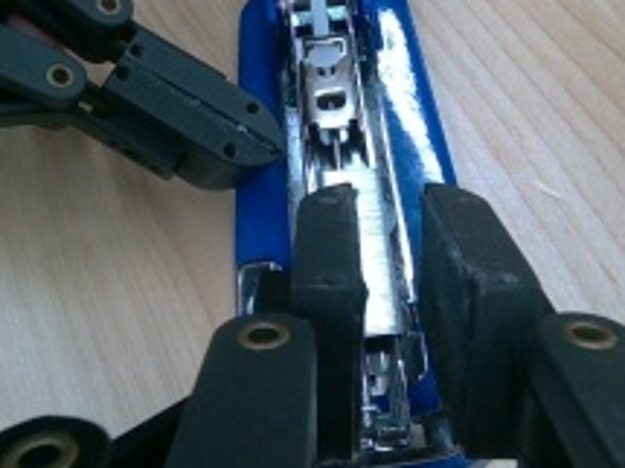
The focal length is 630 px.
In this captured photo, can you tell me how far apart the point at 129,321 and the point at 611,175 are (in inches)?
5.07

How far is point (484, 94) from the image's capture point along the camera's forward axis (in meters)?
0.172

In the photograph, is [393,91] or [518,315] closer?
[518,315]

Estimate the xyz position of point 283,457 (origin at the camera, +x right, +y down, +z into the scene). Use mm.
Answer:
(-2, 19, 55)

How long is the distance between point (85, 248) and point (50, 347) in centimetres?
2.7

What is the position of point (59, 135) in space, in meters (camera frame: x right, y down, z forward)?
(-0.074, -0.029, 0.186)

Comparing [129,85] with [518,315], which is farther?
[129,85]

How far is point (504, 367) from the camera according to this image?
0.243 ft

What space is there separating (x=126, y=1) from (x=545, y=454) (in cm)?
11.6

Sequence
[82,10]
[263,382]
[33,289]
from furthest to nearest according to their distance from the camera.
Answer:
[33,289] → [82,10] → [263,382]

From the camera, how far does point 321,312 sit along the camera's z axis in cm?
7.2

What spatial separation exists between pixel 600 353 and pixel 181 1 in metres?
0.173

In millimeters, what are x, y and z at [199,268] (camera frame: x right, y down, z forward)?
(-29, 9, 166)

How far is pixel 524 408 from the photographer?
7.3cm

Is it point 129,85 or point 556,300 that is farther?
point 556,300

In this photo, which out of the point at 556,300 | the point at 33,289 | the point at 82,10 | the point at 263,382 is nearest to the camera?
the point at 263,382

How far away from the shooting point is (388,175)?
132mm

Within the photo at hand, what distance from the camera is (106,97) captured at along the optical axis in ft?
0.429

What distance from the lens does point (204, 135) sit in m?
0.134

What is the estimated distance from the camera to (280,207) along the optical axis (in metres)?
0.147

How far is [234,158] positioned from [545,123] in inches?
3.38

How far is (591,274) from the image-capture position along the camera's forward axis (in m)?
0.151

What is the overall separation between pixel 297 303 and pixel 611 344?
0.035 m
